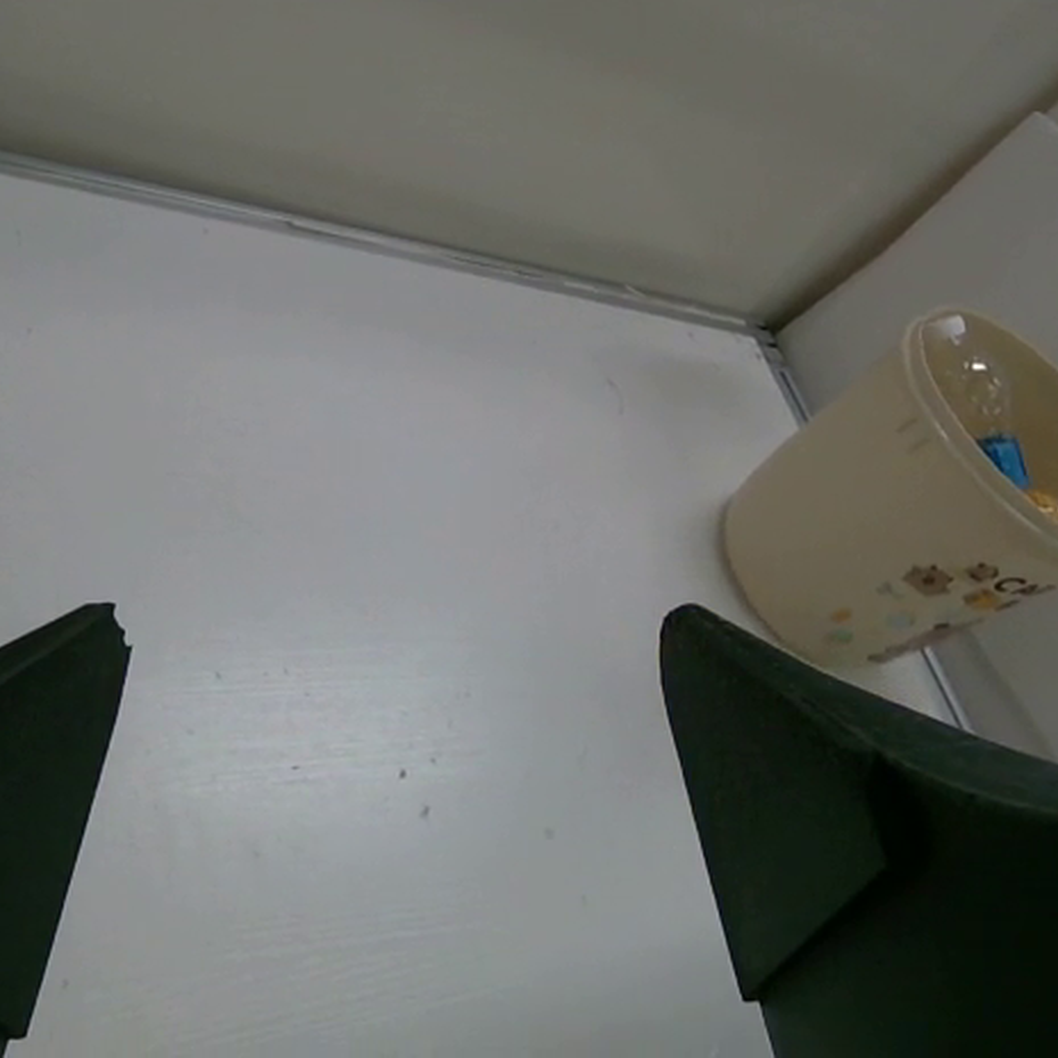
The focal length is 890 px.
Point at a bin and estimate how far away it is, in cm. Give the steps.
Location: (877, 535)
Edge pixels: (828, 405), (1013, 606)
Size in pixels = √((1013 − 828)² + (606 − 405)²) = 273 px
Real size ≈ 20.2 cm
Depth = focal length × real size / size in pixels = 890 × 20.2 / 273 = 65.9 cm
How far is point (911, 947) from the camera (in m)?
0.07
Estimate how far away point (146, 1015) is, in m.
0.44
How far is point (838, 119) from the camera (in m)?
0.88
